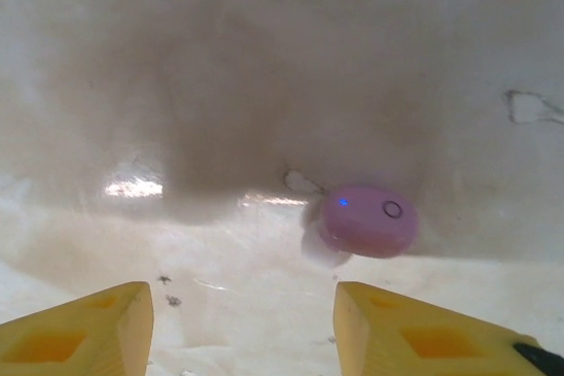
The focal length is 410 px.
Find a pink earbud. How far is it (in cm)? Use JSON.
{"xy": [369, 221], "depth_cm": 9.3}
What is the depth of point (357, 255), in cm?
10.6
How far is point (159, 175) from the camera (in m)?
0.105
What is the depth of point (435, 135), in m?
0.091
